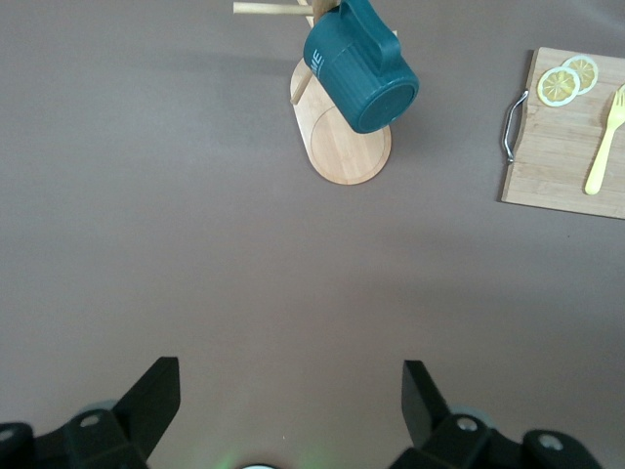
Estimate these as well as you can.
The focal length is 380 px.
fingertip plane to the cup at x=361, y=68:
7 in
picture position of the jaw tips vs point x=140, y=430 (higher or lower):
Higher
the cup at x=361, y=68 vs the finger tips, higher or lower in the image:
Higher
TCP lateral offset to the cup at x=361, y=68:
Right: 2 in
